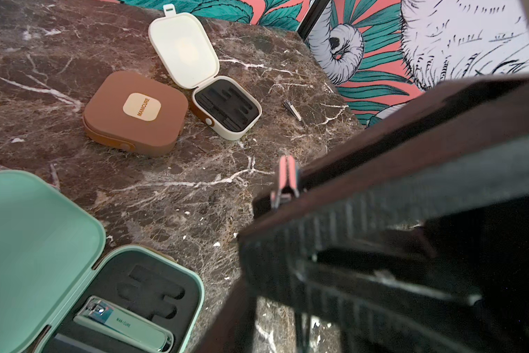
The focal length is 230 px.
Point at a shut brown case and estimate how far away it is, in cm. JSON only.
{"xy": [135, 113], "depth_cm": 31.3}
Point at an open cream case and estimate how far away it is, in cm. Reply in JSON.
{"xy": [225, 113], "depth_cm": 41.5}
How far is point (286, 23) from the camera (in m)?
0.764
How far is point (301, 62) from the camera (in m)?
0.682
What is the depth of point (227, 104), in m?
0.432
